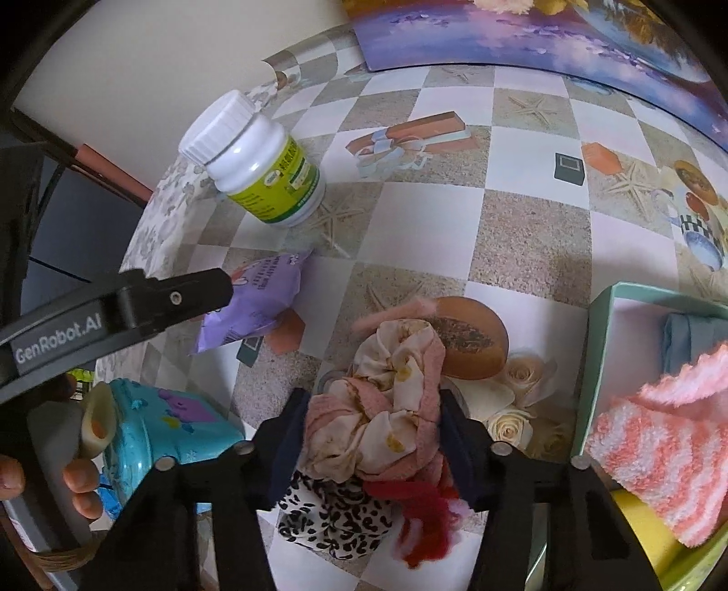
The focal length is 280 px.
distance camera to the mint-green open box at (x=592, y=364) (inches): 3.4
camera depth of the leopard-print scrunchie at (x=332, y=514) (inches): 4.1
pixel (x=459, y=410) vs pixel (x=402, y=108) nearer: pixel (x=459, y=410)
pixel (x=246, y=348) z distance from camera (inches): 7.2
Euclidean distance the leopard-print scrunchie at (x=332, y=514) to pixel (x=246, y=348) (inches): 4.9
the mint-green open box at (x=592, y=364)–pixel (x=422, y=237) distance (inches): 4.3
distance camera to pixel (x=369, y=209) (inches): 6.7
